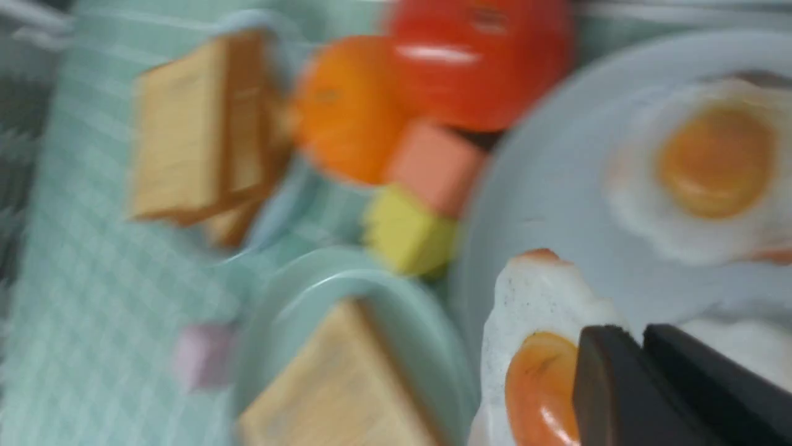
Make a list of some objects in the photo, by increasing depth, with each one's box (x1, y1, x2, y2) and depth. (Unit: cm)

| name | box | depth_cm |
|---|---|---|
| red tomato | [389, 0, 574, 131] | 22.0 |
| large gray plate | [450, 30, 792, 365] | 26.1 |
| pink block | [388, 120, 488, 219] | 26.4 |
| orange fruit | [293, 35, 412, 185] | 27.4 |
| yellow block | [363, 184, 457, 276] | 27.5 |
| light blue plate | [231, 247, 477, 446] | 29.6 |
| bread slice | [238, 300, 441, 446] | 30.1 |
| bread slice | [131, 31, 283, 225] | 35.3 |
| light blue plate | [179, 9, 321, 265] | 36.2 |
| bread slice | [260, 63, 296, 199] | 36.8 |
| pink block | [173, 324, 236, 390] | 37.5 |
| bread slice | [205, 200, 262, 248] | 39.6 |

